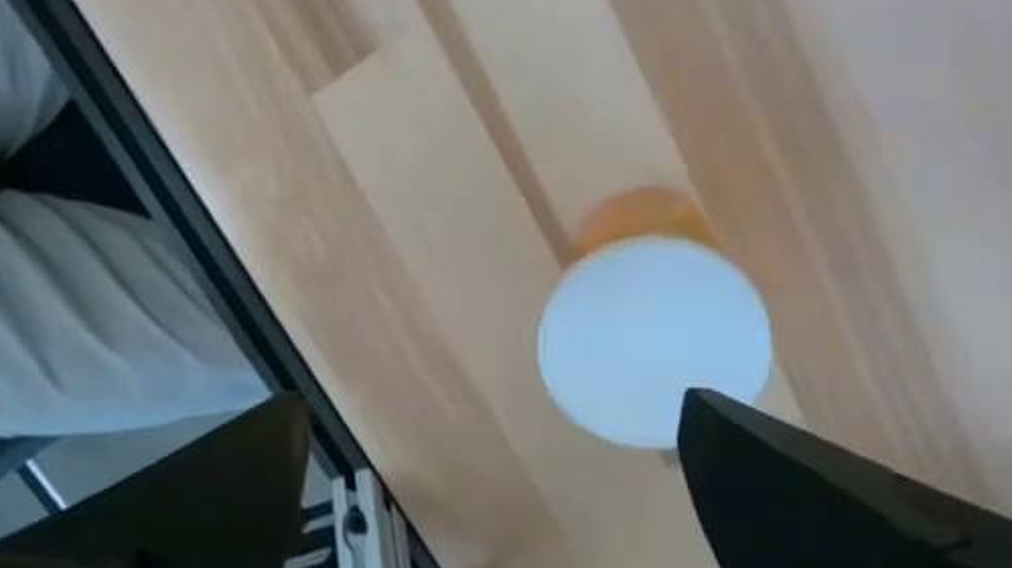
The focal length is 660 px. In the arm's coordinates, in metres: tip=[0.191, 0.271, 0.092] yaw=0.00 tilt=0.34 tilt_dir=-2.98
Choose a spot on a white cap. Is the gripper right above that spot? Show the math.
White cap: at (682, 372)
Spot straight below the gripper: (536, 339)
Gap right in the image: about 0.029 m
Gap up in the image: about -0.003 m
Image right, in the arm's axes = (cos(yaw), sin(yaw)) = (cos(0.00), sin(0.00)) = (1.000, 0.000)
Image up, in the arm's axes = (-sin(yaw), cos(yaw)) = (0.000, 1.000)
Move = gap right * image right + gap up * image up = 0.029 * (1.000, 0.000) + (-0.003) * (0.000, 1.000) = (0.029, -0.003) m
New position = tip + move = (0.191, 0.271) + (0.029, -0.003) = (0.220, 0.268) m
Length of the move = sqrt(0.029^2 + (-0.003)^2) = 0.029 m
Lined up (within 0.02 m)? 0.029 >= 0.02, so no
